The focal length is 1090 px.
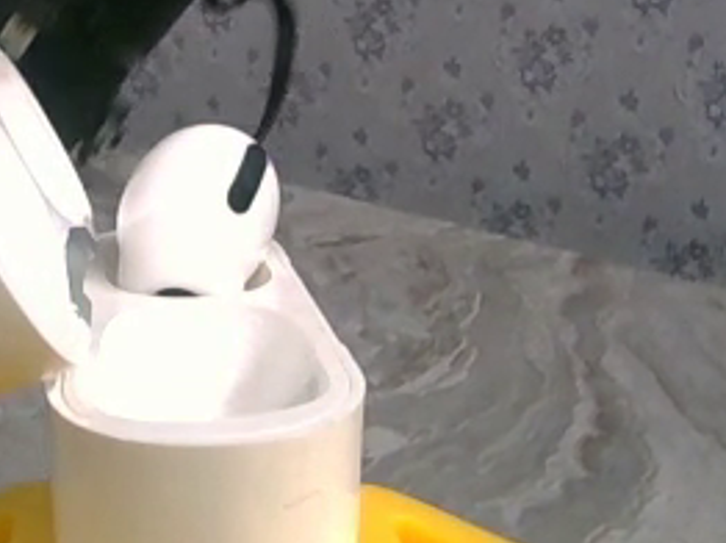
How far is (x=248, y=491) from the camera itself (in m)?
0.07

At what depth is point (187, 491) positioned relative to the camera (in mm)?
65

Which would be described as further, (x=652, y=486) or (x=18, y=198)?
(x=652, y=486)

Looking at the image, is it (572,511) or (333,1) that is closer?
(572,511)

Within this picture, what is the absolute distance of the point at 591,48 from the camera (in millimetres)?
724

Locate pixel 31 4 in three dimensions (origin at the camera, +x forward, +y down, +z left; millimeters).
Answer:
(246, -63, 78)

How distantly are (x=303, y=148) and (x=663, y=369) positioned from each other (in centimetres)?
31.5

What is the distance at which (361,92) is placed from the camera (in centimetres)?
78.2

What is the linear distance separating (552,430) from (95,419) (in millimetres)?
516

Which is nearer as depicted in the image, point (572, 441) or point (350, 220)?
point (572, 441)

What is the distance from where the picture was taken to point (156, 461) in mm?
64

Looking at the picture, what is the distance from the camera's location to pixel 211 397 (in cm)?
7.5

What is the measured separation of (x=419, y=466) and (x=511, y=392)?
0.266ft

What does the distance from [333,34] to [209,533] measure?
724mm

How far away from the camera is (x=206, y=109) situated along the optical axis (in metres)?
0.82

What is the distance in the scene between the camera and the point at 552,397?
1.939 feet

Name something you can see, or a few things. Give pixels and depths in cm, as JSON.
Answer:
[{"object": "white charging case", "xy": [200, 524], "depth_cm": 6.5}]

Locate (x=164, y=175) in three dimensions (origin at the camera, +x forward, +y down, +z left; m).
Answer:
(0.096, -0.009, 0.018)
